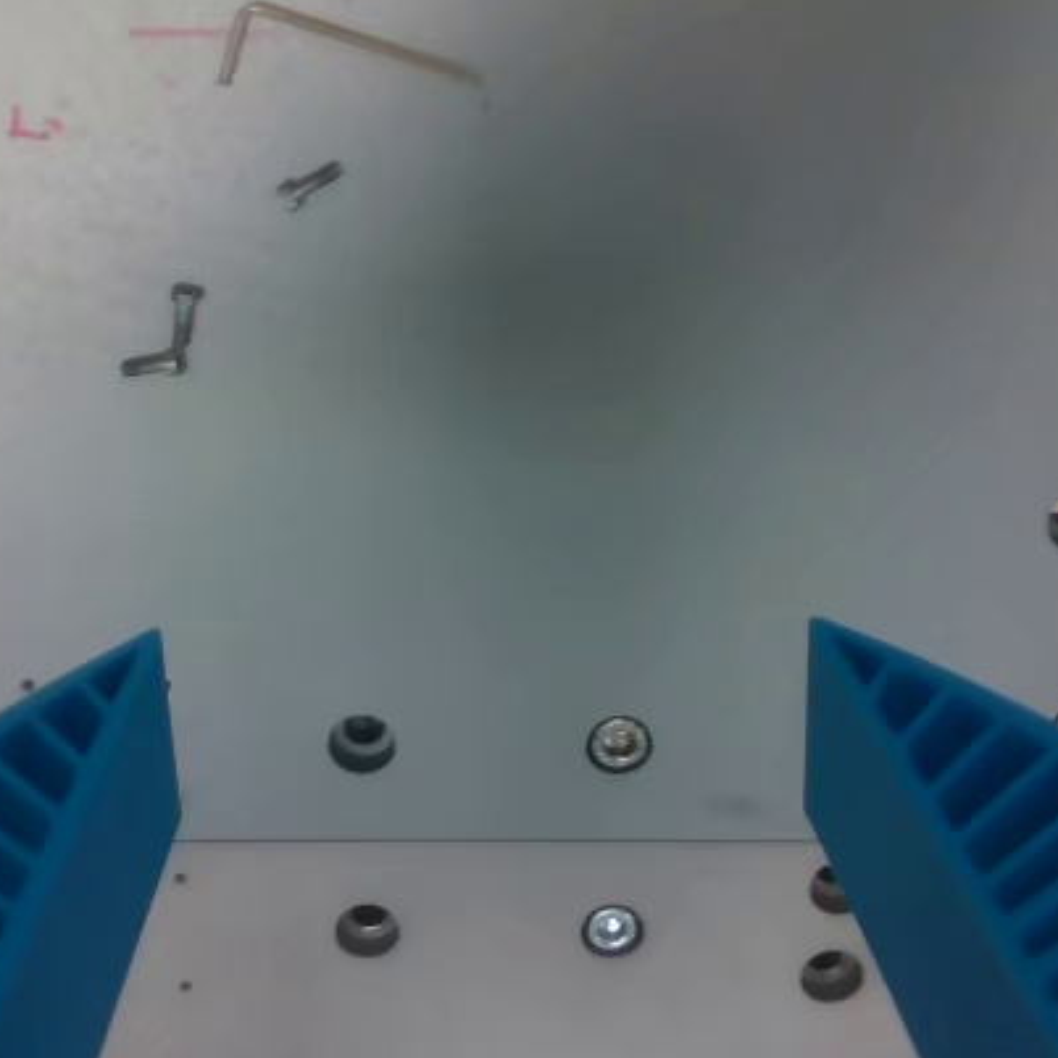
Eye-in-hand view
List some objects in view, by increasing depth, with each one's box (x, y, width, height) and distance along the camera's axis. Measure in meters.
small metal screw: [121, 282, 84, 94], 0.389 m
small metal screw: [587, 716, 66, 58], 0.435 m
small metal screw: [582, 905, 63, 53], 0.457 m

